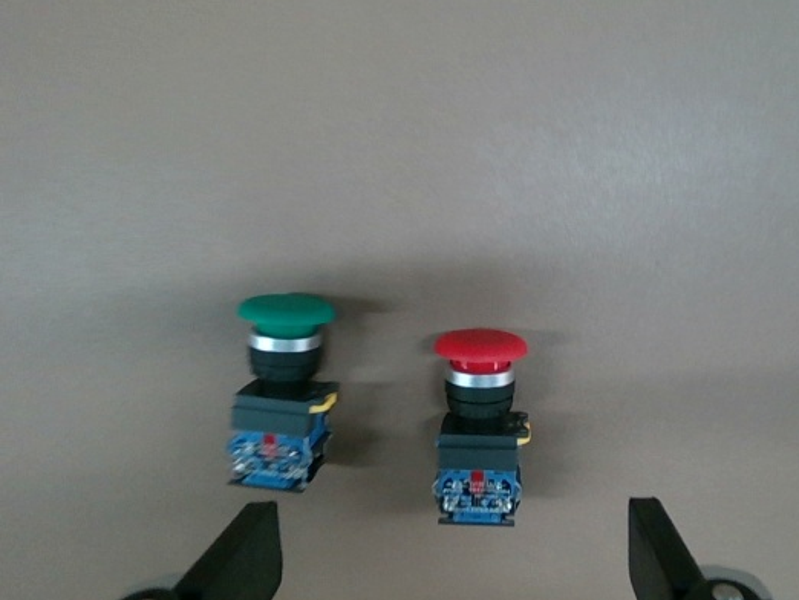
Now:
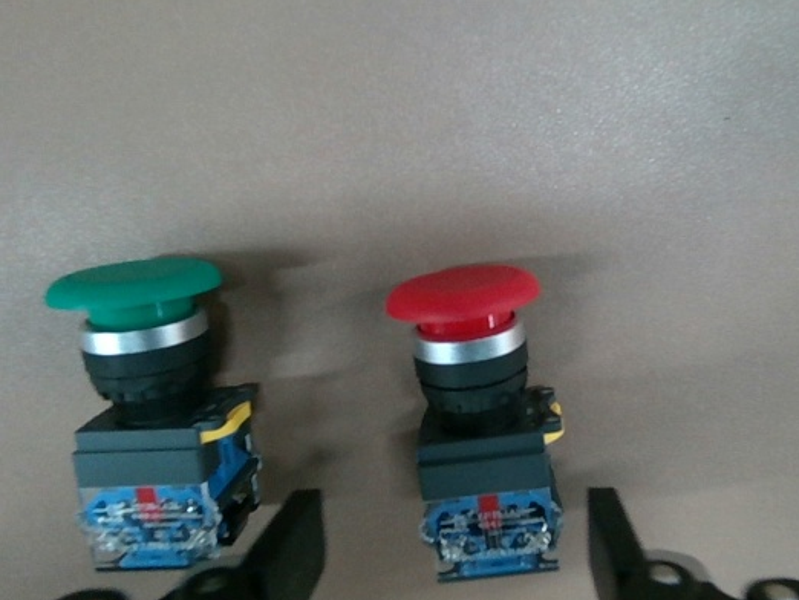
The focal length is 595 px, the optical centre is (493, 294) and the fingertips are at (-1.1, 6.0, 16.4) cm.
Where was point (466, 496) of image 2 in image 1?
[464, 470]
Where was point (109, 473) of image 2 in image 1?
[249, 422]
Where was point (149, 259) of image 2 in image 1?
[289, 294]
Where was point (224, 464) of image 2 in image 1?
[315, 429]
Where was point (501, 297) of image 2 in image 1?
[504, 352]
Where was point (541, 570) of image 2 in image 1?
[503, 524]
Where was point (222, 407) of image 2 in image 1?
[321, 393]
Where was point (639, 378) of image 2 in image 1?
[582, 415]
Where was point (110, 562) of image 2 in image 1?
[237, 480]
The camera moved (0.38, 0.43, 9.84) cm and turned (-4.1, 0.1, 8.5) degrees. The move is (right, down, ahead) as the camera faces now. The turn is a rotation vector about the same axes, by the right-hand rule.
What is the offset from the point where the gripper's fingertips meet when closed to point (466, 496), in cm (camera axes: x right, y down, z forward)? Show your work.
In image 1: (464, 470)
Lens distortion: small
Without the rotation = (464, 470) rotated by (4.1, -0.1, -8.5) degrees = (486, 427)
Disparity in y = 427 - 496 = -69 px
Pixels from centre = 427 - 294 = 133 px
Depth = (focal length * move down - pixels from centre * move ahead) / disparity = (595 * 0.43 - 133 * 9.84) / (-69) = (255.85 - 1308.72) / (-69) = -1052.87 / (-69) = 15.3 cm
Right of the camera = (x - centre x) * depth / focal length = (466 - 493) * 15.3 / 595 = -0.7 cm
Down from the camera = (y - centre y) * depth / focal length = (496 - 294) * 15.3 / 595 = 5.2 cm
From the fingertips = (right, down, depth) - fingertips = (-0.7, 5.2, 15.3) - (-1.1, 6.0, 16.4) = (0.4, -0.8, -1.1) cm
Is that point where the fingertips would close? yes
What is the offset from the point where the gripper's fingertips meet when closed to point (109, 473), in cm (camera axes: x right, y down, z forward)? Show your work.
In image 1: (249, 422)
Lens distortion: small
Without the rotation = (249, 422) rotated by (4.1, -0.1, -8.5) degrees = (270, 412)
Disparity in x = 270 - 109 = 161 px
Pixels from centre = 270 - 493 = -223 px
Depth = (focal length * move right - pixels from centre * move ahead) / disparity = (595 * 0.38 - (-223) * 9.84) / 161 = (226.1 - (-2194.32)) / 161 = 2420.42 / 161 = 15.0 cm
Right of the camera = (x - centre x) * depth / focal length = (109 - 493) * 15.0 / 595 = -9.7 cm
Down from the camera = (y - centre y) * depth / focal length = (473 - 294) * 15.0 / 595 = 4.5 cm
From the fingertips = (right, down, depth) - fingertips = (-9.7, 4.5, 15.0) - (-1.1, 6.0, 16.4) = (-8.6, -1.5, -1.4) cm
Is that point where the fingertips would close? no
